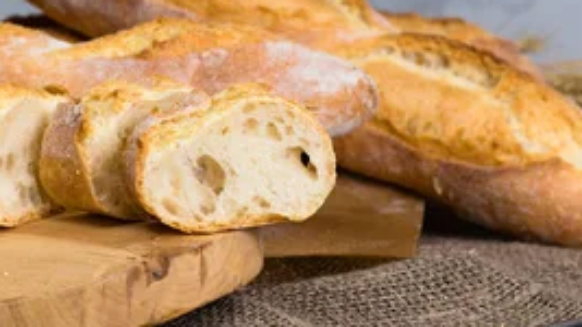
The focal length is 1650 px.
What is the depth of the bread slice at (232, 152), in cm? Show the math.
Edges: (128, 166), (336, 166)
Actual span ≈ 23.7 cm
Span in the image = 336 - 128 = 208 px
Distance = focal length · actual span / span in the image = 1650 · 23.7 / 208 = 188.0 cm
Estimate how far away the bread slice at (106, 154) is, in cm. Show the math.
Edges: (43, 193), (202, 95)
Actual span ≈ 21.3 cm
Span in the image = √((202 - 43)² + (193 - 95)²) = 187 px
Distance = focal length · actual span / span in the image = 1650 · 21.3 / 187 = 187.9 cm
